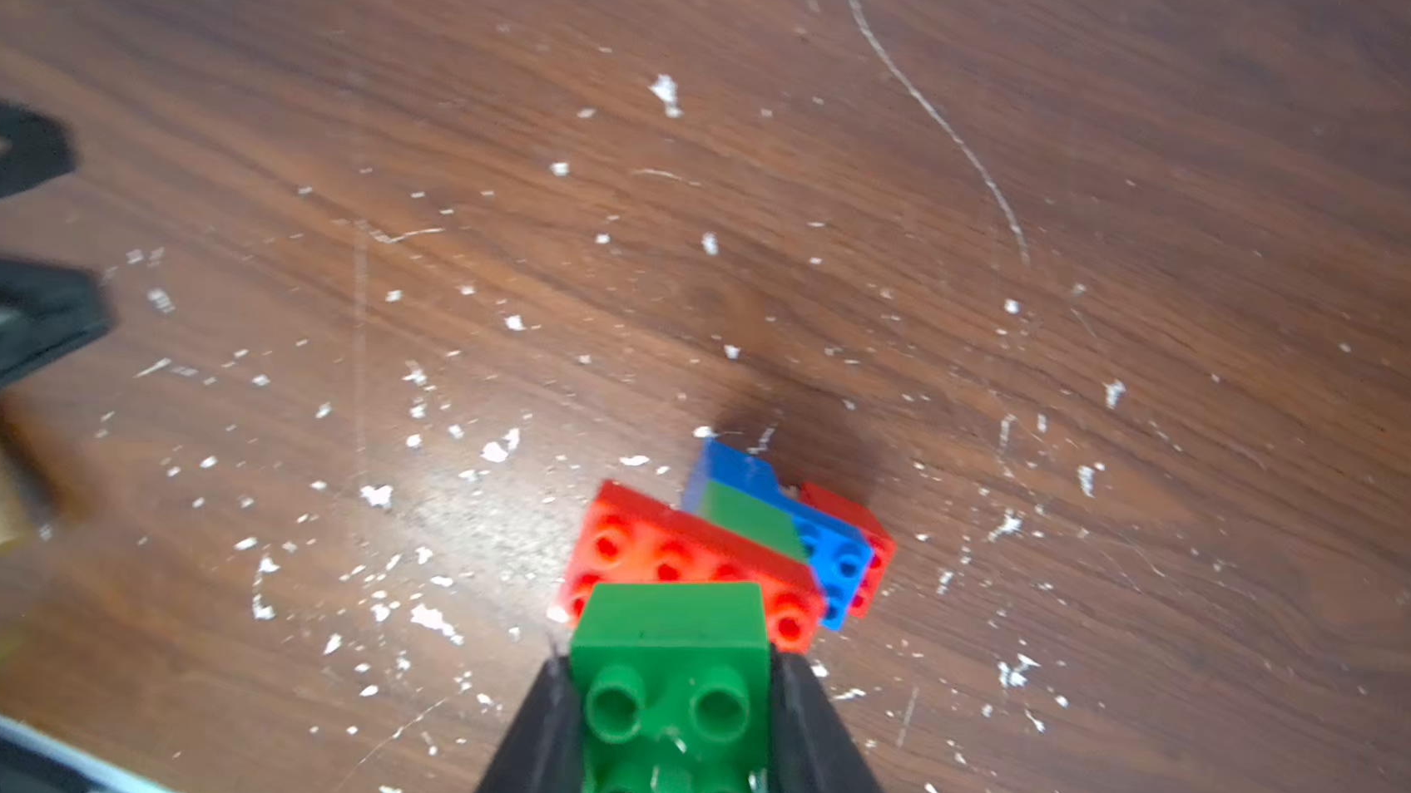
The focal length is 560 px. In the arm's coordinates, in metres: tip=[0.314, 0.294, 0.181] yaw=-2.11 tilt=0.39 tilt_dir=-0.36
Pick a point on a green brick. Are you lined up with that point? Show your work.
Green brick: at (670, 701)
Spot straight below the gripper: (661, 694)
Error right in the image ≈ 0.002 m
Error up in the image ≈ 0.007 m
Image right, in the arm's axes = (cos(yaw), sin(yaw)) = (cos(-2.11), sin(-2.11)) = (-0.513, -0.858)
Image up, in the arm's axes = (-sin(yaw), cos(yaw)) = (0.858, -0.513)
Move = error right * image right + error up * image up = 0.002 * (-0.513, -0.858) + 0.007 * (0.858, -0.513) = (0.005, -0.005) m
Target = tip + move = (0.314, 0.294) + (0.005, -0.005) = (0.319, 0.289) m
Distance to move = sqrt(0.005^2 + (-0.005)^2) = 0.007 m
Lined up (within 0.02 m)? 0.007 < 0.02, so yes
